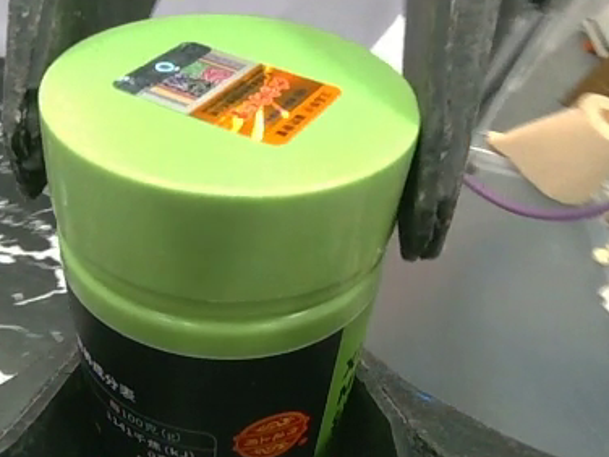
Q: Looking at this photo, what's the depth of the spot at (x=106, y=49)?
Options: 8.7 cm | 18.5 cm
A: 8.7 cm
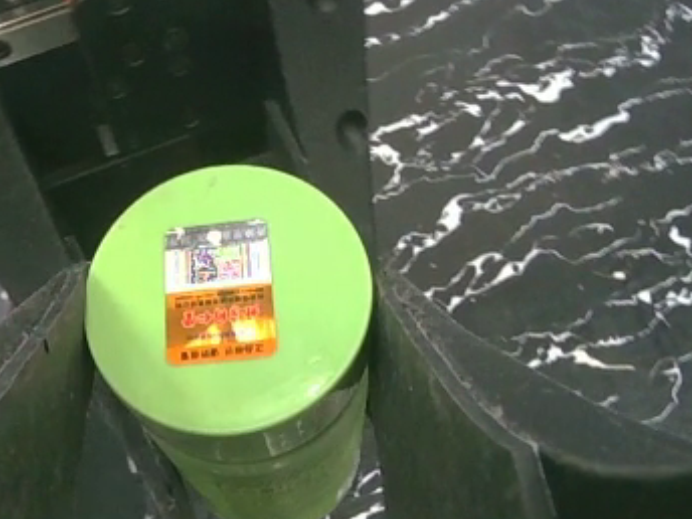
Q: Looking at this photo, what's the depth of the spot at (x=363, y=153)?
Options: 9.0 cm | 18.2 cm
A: 18.2 cm
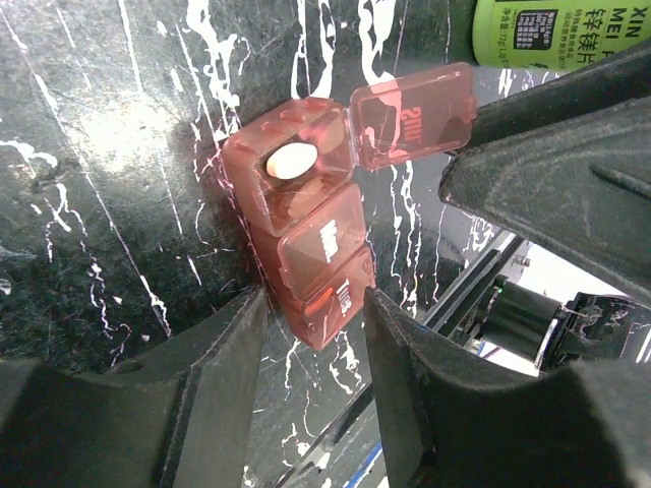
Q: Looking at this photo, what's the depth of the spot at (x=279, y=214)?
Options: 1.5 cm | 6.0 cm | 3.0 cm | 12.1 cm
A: 12.1 cm
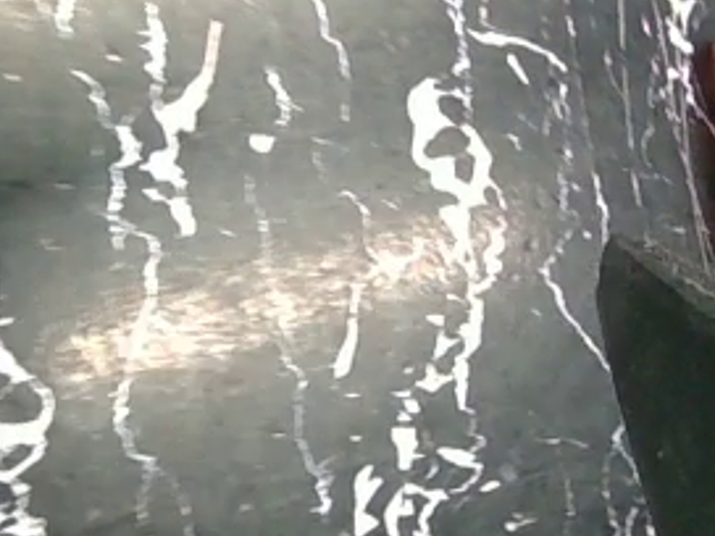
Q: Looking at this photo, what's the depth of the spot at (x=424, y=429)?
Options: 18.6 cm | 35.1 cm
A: 35.1 cm
